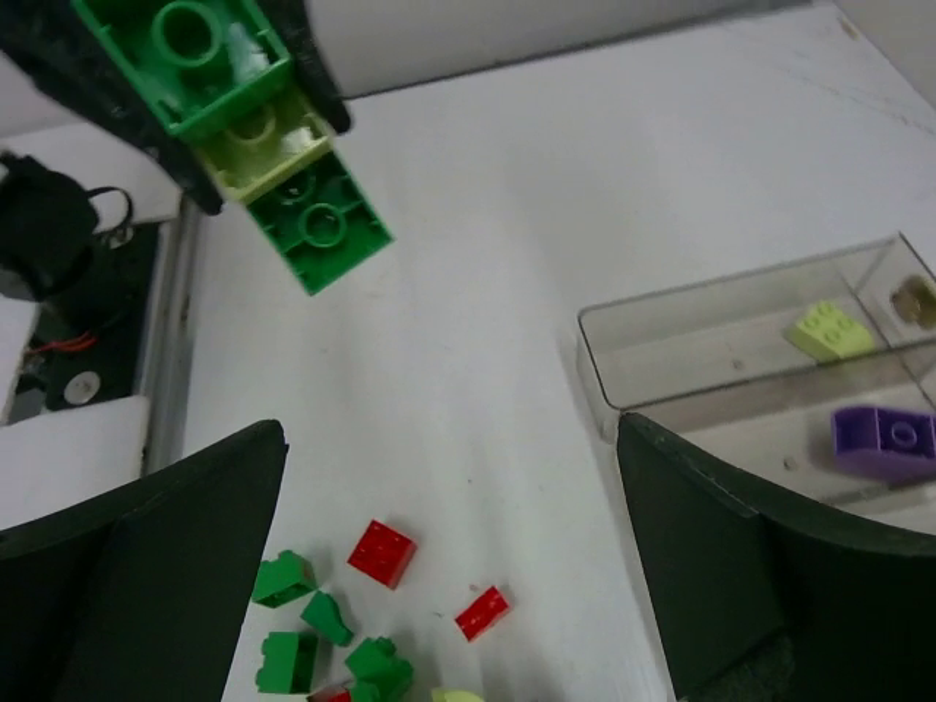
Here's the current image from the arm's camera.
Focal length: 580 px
To make 'the green brick at (316, 218) is ___ the camera than the pale yellow-green lego at (827, 335)' true, which would you put in the blank, farther from or closer to? Format: JSON
Answer:
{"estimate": "closer to"}
If the pale yellow-green lego at (827, 335) gets towed away from the middle of the image, which side goes last, right or left? Format: JSON
Answer:
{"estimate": "left"}
From which side of the photo should a sideways-moving cover start so that the green brick at (316, 218) stays visible longer than the pale yellow-green lego at (827, 335), left or right? Format: JSON
Answer:
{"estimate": "right"}
Someone says the green lego at (284, 578) is farther from the camera than the green brick at (316, 218). Are they right? Format: JSON
Answer:
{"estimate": "yes"}
